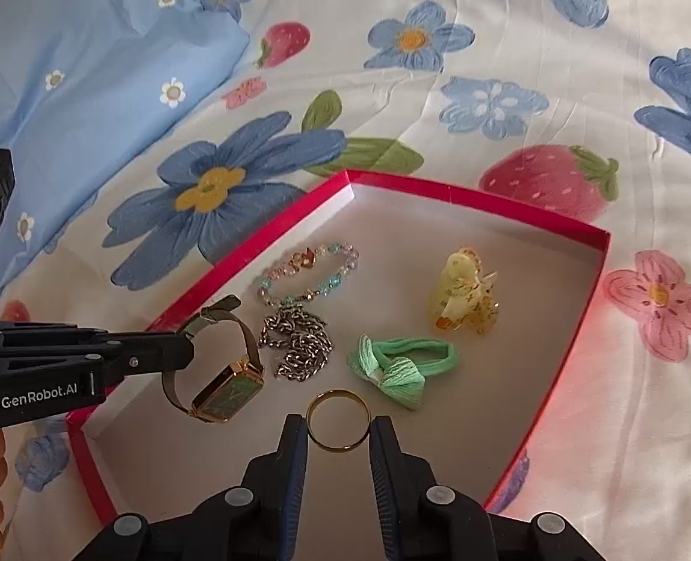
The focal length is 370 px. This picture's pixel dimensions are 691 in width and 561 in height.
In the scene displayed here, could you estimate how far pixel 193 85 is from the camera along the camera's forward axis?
0.52 meters

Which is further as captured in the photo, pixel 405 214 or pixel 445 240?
pixel 405 214

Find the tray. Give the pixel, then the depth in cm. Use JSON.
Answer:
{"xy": [478, 200], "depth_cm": 23.3}

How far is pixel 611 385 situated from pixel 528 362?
0.05 m

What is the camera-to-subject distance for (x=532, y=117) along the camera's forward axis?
1.007 feet

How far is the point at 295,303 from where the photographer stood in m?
0.23

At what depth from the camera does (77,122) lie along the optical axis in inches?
17.25

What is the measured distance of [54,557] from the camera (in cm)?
11.2

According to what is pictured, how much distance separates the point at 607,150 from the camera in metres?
0.25

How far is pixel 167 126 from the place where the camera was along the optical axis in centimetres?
52.0

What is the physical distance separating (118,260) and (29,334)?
0.671 ft

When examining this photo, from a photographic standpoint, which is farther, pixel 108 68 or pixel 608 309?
pixel 108 68

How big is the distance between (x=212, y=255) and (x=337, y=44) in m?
0.39

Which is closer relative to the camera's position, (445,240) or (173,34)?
(445,240)

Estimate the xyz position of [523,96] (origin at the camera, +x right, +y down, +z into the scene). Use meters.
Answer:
(0.180, -0.194, 0.316)

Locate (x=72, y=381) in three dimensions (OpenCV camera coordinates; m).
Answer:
(-0.092, 0.031, 0.097)

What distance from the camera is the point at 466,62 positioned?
369mm

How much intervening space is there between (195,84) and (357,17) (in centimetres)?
28.2
